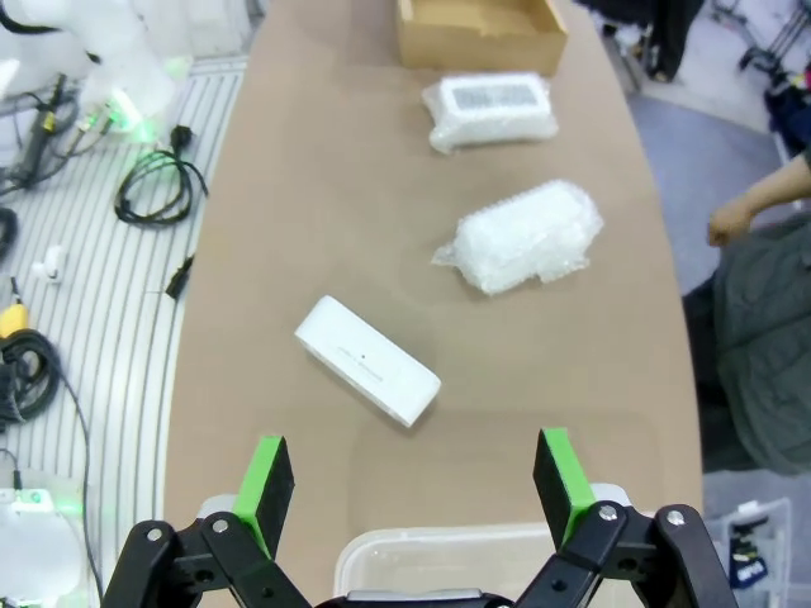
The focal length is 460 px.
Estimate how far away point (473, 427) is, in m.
0.45
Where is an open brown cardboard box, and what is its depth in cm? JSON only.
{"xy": [482, 32], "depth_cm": 55.8}
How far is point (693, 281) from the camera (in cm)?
163.3
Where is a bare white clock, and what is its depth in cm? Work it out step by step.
Pixel: (369, 359)
Edges: (309, 314), (427, 406)
Apparent span = sqrt((427 - 309)^2 + (406 - 314)^2) = 150 px
Actual span: about 13.2 cm
Distance = focal length * actual span / apparent span = 460 * 13.2 / 150 = 40.5 cm
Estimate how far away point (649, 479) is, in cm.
43.9
